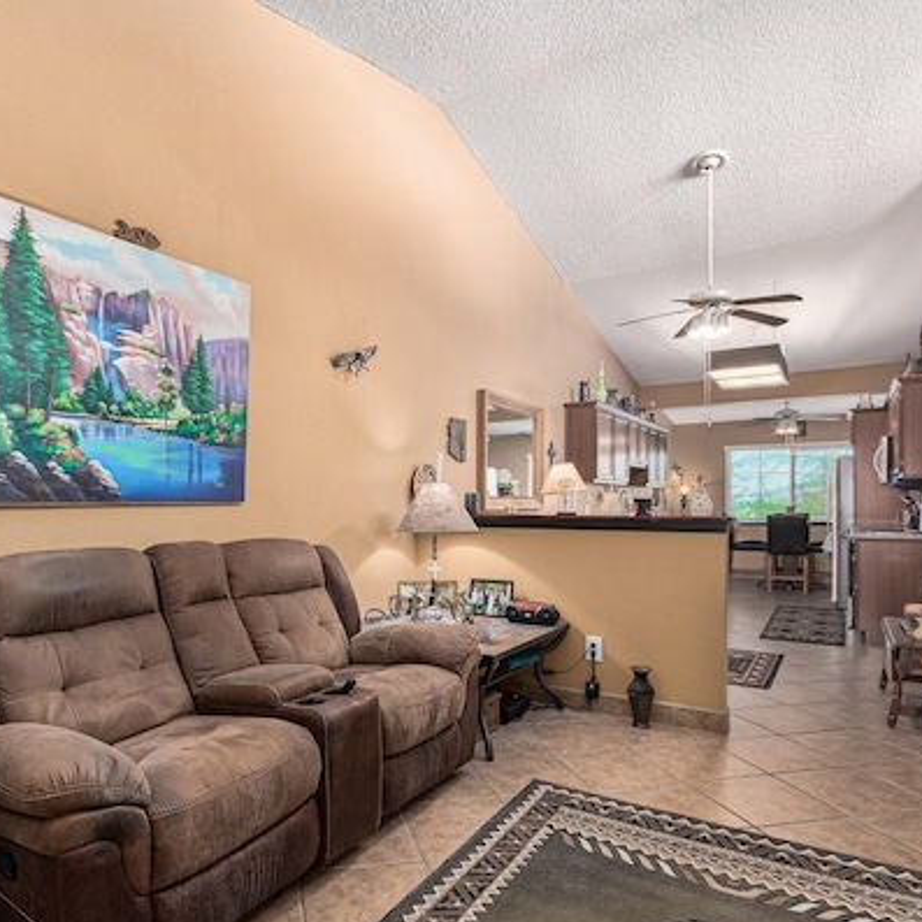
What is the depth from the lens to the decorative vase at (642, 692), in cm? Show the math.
Opposite edges: (640, 664), (640, 727)
True span across the line of sight ≈ 32.8 cm
Apparent span = 727 − 664 = 63 px
Focal length ≈ 700 px
Distance from the camera = focal length × true span ÷ apparent span = 700 × 32.8 ÷ 63 = 364.4 cm
